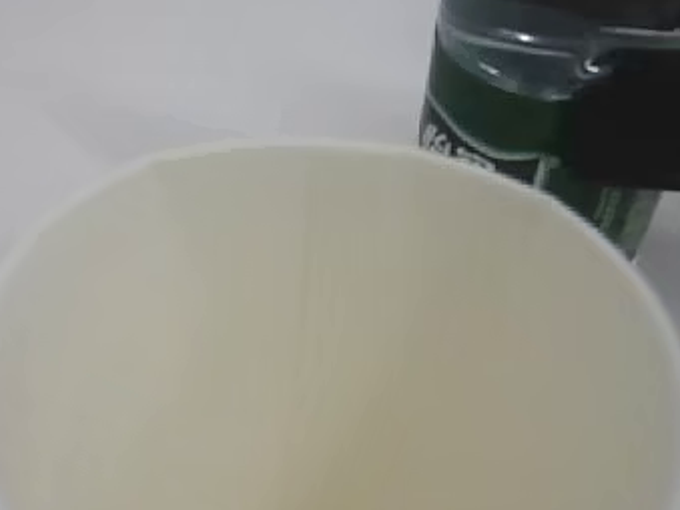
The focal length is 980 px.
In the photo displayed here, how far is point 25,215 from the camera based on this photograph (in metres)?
0.269

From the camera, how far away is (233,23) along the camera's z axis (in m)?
0.431

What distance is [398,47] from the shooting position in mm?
438

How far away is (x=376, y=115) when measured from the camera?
36.9 cm

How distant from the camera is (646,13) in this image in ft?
0.669

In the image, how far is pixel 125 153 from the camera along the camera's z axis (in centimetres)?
31.1

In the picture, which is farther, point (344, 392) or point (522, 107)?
point (522, 107)

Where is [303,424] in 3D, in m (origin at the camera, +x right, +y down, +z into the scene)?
(-0.005, 0.024, 0.138)

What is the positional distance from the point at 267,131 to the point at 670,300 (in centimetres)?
14.2

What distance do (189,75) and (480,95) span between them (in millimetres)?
178

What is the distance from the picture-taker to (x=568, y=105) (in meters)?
0.211

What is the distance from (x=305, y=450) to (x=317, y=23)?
0.335 m

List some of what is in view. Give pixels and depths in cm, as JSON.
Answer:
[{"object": "cup", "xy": [315, 448], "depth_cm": 14.1}]

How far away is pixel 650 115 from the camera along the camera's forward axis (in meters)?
0.202

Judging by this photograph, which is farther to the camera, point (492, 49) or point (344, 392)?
point (492, 49)

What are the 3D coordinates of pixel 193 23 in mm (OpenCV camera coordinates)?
(-62, -98, 423)

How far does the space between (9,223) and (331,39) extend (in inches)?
8.23
